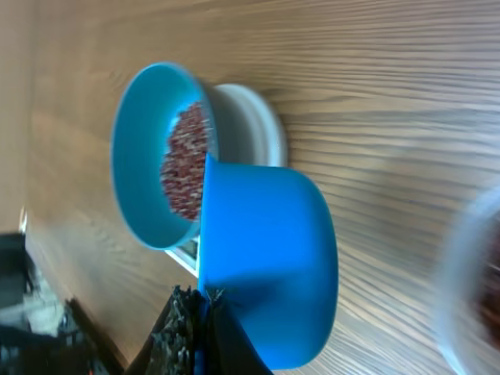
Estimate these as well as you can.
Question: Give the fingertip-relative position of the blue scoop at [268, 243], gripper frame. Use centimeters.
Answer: Right by 2.0 cm, then up by 0.8 cm, then forward by 2.2 cm.

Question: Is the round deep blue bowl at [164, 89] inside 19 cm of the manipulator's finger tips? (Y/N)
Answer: N.

